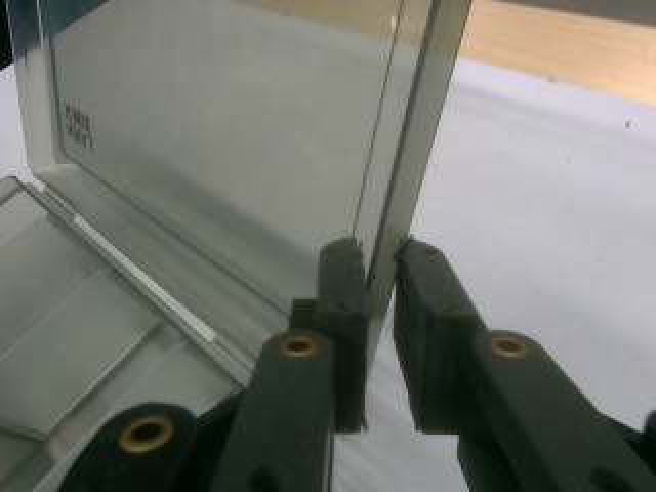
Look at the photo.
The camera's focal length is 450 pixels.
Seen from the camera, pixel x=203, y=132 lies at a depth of 131 millimeters.
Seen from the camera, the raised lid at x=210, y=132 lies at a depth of 129 millimeters.
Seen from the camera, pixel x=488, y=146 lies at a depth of 212 millimeters.
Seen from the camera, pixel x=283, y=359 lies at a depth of 64 millimeters.
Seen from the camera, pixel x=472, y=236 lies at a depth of 186 millimeters.
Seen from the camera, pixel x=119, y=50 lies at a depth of 153 millimeters.
